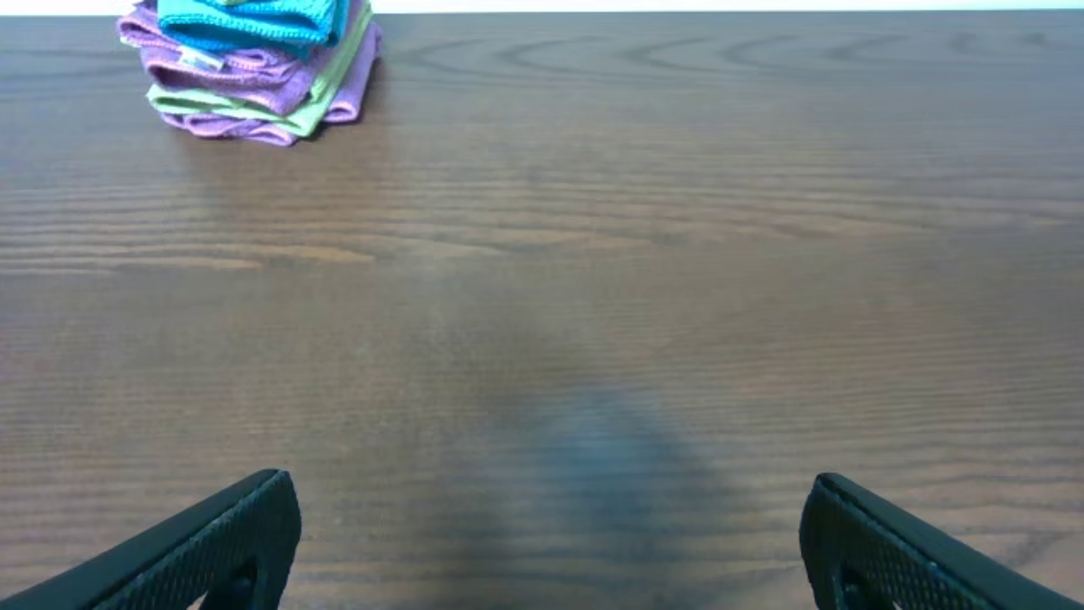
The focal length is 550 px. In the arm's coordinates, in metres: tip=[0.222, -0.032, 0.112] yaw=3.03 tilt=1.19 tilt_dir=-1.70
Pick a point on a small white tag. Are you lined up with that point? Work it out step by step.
Small white tag: pixel (200, 60)
Going straight down, the gripper lands: below the image
Error right in the image ≈ -0.204 m
Error up in the image ≈ 0.284 m
Image right, in the arm's axes = (cos(yaw), sin(yaw)) = (cos(3.03), sin(3.03)) = (-0.994, 0.111)
Image up, in the arm's axes = (-sin(yaw), cos(yaw)) = (-0.111, -0.994)
Move = error right × image right + error up × image up = -0.204 × (-0.994, 0.111) + 0.284 × (-0.111, -0.994) = (0.171, -0.305) m
Goal = tip + move = (0.222, -0.032) + (0.171, -0.305) = (0.393, -0.337) m
Length of the move = √(0.171² + (-0.305)²) = 0.350 m
Lined up (within 0.02 m)? 0.350 ≥ 0.02, so no
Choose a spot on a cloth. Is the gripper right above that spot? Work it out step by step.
Cloth: pixel (292, 26)
Going straight down, the gripper lands: below the image
Error right in the image ≈ -0.149 m
Error up in the image ≈ 0.295 m
Image right, in the arm's axes = (cos(yaw), sin(yaw)) = (cos(3.03), sin(3.03)) = (-0.994, 0.111)
Image up, in the arm's axes = (-sin(yaw), cos(yaw)) = (-0.111, -0.994)
Move = error right × image right + error up × image up = -0.149 × (-0.994, 0.111) + 0.295 × (-0.111, -0.994) = (0.115, -0.310) m
Goal = tip + move = (0.222, -0.032) + (0.115, -0.310) = (0.337, -0.342) m
Length of the move = √(0.115² + (-0.310)²) = 0.331 m
Lined up (within 0.02 m)? 0.331 ≥ 0.02, so no
